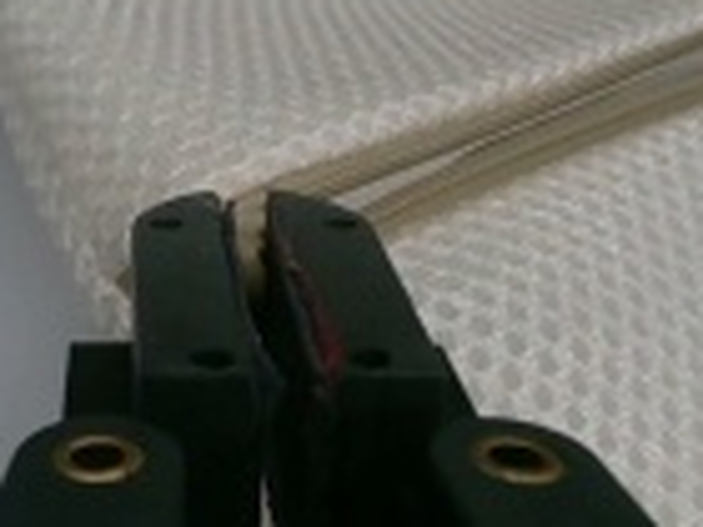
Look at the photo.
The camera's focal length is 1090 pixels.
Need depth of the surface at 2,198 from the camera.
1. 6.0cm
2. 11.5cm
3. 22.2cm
3

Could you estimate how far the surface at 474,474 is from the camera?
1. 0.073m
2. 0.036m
1

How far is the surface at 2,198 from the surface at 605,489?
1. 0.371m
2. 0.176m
2

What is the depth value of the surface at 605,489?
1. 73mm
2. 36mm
1

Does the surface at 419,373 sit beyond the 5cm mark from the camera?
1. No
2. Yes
2

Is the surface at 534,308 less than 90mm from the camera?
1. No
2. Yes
1

